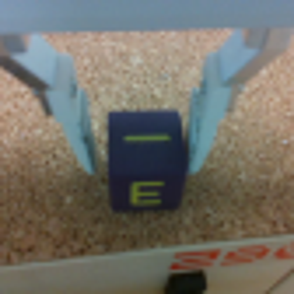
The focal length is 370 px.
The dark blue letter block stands 37 mm high.
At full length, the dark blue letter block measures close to 44 mm.
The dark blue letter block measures 31 mm across.
